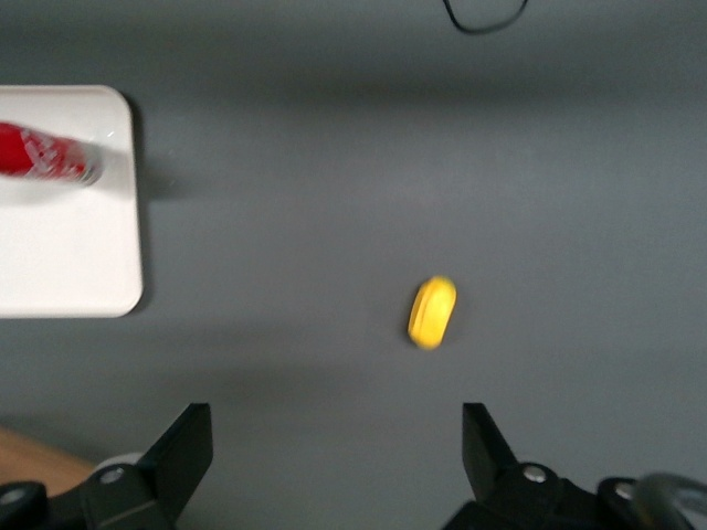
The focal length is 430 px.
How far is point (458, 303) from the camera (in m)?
0.533
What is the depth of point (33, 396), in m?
0.530
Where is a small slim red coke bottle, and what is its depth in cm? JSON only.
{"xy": [35, 155], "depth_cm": 40.0}
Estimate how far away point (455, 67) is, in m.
0.503
